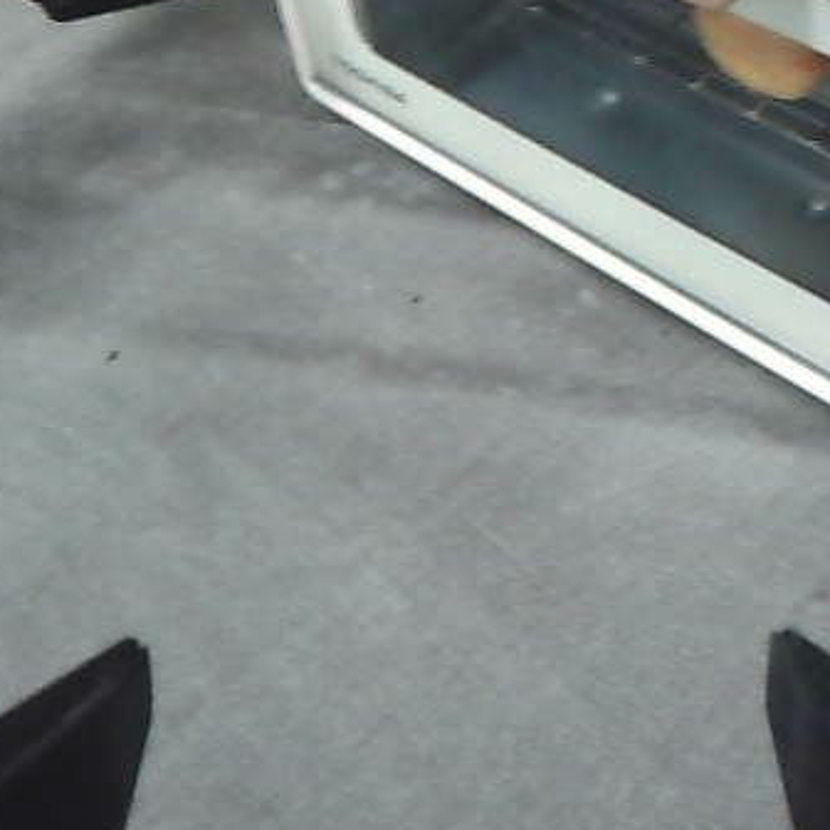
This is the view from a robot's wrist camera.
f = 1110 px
(1) In the direction the gripper is pointing, how far off is the golden-orange bread?
Solution: The remaining forward travel before the fingers are even with the golden-orange bread is 21.2 centimetres.
(2) In which lateral direction, left or right, does the golden-orange bread sit relative to the gripper?
Solution: In the photo, the golden-orange bread is found to the right of the gripper.
